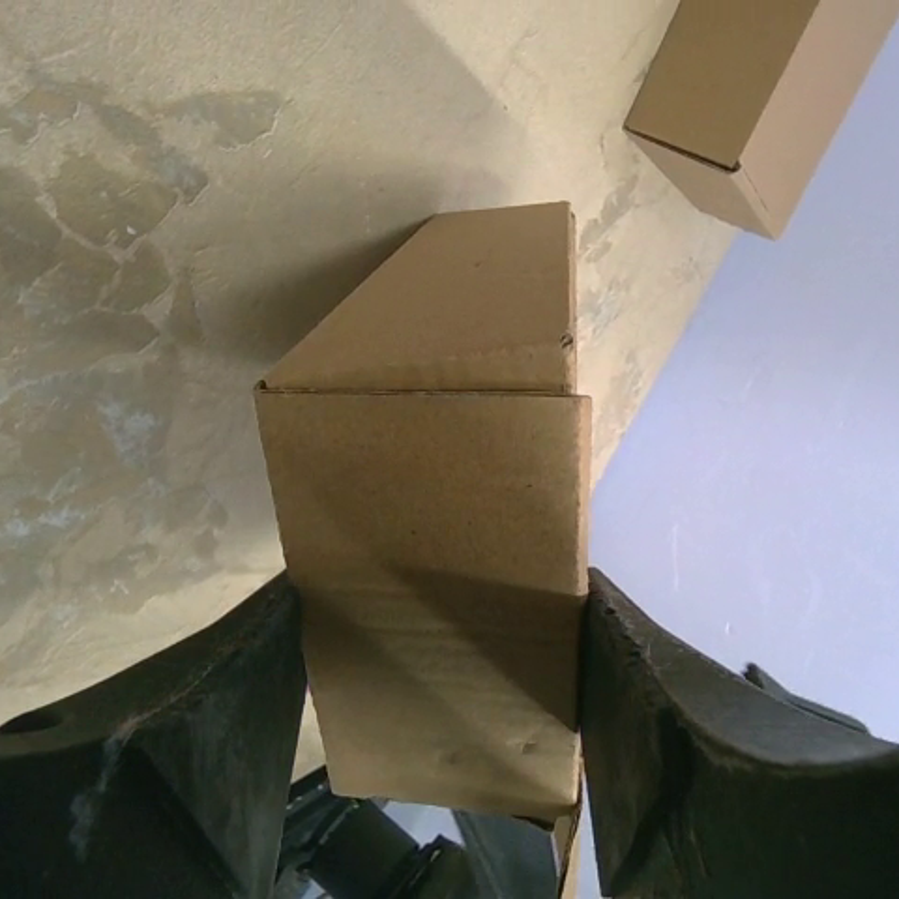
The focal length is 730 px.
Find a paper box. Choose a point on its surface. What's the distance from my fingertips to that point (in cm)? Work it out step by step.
Where the fingertips would meet: at (444, 578), depth: about 14.8 cm
Paper box: at (424, 422), depth: about 11.1 cm
Ahead = object depth - fingertip depth = 11.1 - 14.8 = -3.7 cm
Right of the fingertips: about -0.1 cm
Down from the fingertips: about -3.0 cm
Total distance = sqrt(ahead^2 + right^2 + down^2) = sqrt((-3.7)^2 + (-0.1)^2 + (-3.0)^2) = 4.8 cm
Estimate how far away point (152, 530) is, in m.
0.235
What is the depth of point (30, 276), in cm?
16.0
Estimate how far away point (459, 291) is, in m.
0.150
